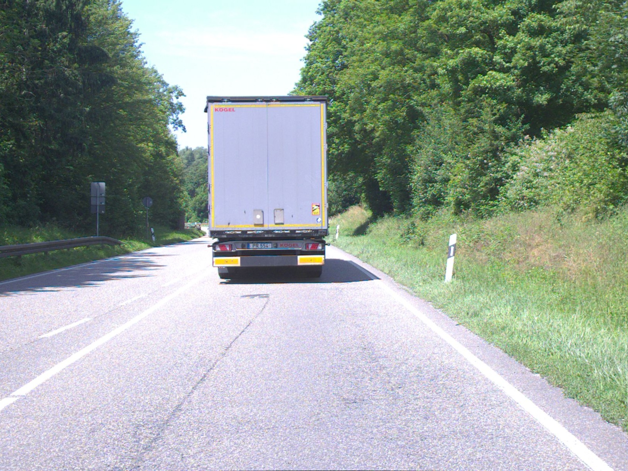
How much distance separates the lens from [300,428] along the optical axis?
9478 millimetres

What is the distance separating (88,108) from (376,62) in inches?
643

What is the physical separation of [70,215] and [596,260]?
154ft

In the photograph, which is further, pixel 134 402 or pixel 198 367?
pixel 198 367

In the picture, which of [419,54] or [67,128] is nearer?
[67,128]

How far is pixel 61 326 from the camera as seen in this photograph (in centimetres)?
1813

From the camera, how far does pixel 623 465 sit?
8.24 metres

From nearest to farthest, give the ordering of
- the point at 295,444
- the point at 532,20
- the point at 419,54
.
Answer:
the point at 295,444, the point at 532,20, the point at 419,54

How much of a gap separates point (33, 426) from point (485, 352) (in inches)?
253

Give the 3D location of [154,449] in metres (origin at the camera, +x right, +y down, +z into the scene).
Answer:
(-1.04, 1.38, 8.74)

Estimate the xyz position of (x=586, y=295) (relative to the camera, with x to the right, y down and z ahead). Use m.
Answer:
(4.55, 1.00, 22.44)

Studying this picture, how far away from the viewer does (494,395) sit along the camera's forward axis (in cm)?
1131

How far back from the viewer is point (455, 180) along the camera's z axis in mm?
60419

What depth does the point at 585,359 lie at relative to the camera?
1322 cm

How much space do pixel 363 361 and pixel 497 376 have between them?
165 cm

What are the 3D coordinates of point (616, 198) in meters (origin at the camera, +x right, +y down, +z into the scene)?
(6.66, -0.81, 29.59)

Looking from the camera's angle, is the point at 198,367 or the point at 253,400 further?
the point at 198,367

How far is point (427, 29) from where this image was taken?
70155mm

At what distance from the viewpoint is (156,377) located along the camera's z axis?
489 inches

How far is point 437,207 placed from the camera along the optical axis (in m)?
64.4

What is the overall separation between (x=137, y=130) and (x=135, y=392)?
6939 cm

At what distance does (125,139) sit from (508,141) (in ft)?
102

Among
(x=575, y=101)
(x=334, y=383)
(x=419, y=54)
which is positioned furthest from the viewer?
(x=419, y=54)
